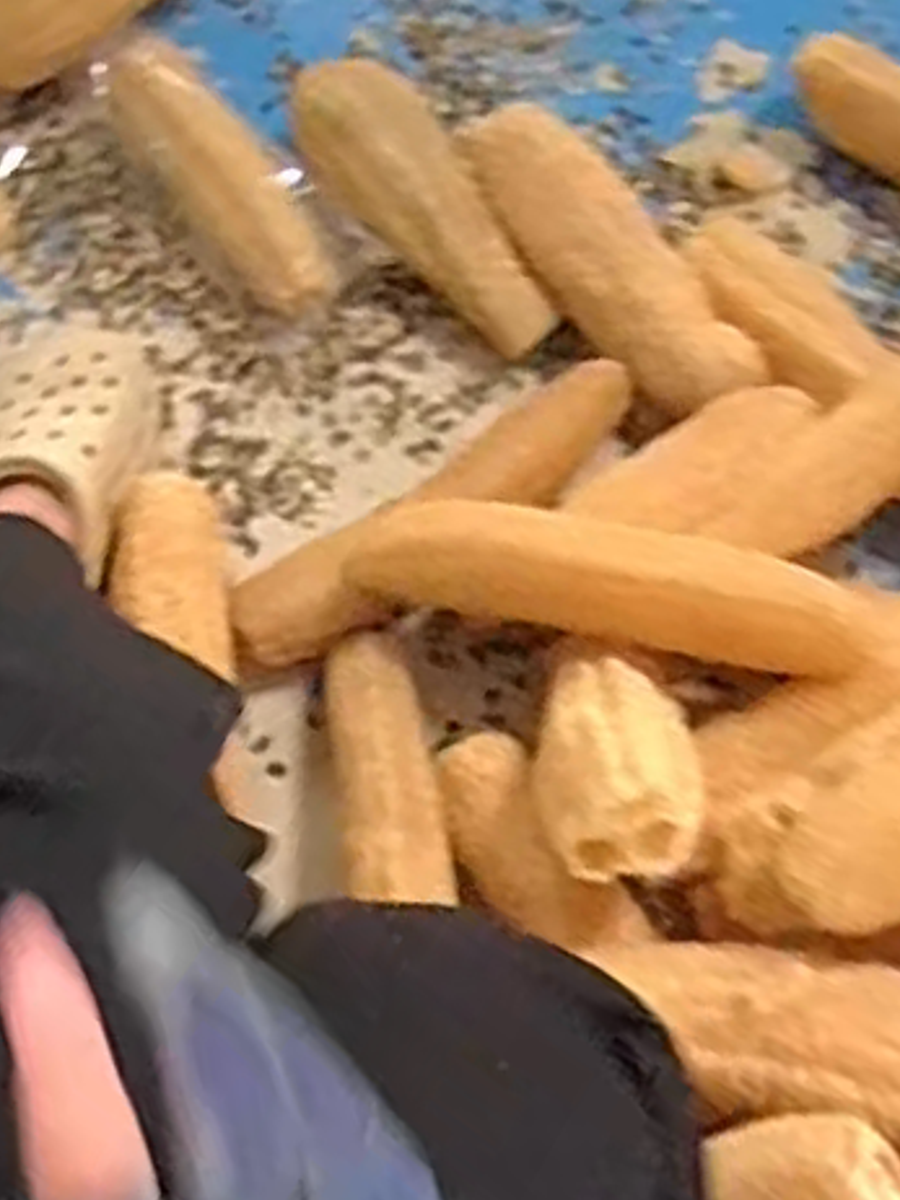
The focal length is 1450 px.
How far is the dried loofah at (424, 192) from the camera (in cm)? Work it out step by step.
Endpoints: (301, 70), (557, 326)
Actual size ≈ 23.3 cm
Size in the image = √((557 − 301)² + (326 − 70)²) = 362 px
Distance from the camera = focal length × actual size ÷ size in the image = 1450 × 23.3 ÷ 362 = 93.3 cm
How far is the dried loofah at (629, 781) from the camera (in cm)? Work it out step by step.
Endpoints: (611, 653), (611, 885)
Actual size ≈ 11.1 cm
Size in the image = 885 − 653 = 232 px
Distance from the camera = focal length × actual size ÷ size in the image = 1450 × 11.1 ÷ 232 = 69.4 cm
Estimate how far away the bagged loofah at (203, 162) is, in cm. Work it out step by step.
Endpoints: (122, 45), (314, 309)
Actual size ≈ 21.5 cm
Size in the image = √((314 − 122)² + (309 − 45)²) = 326 px
Distance from the camera = focal length × actual size ÷ size in the image = 1450 × 21.5 ÷ 326 = 95.6 cm
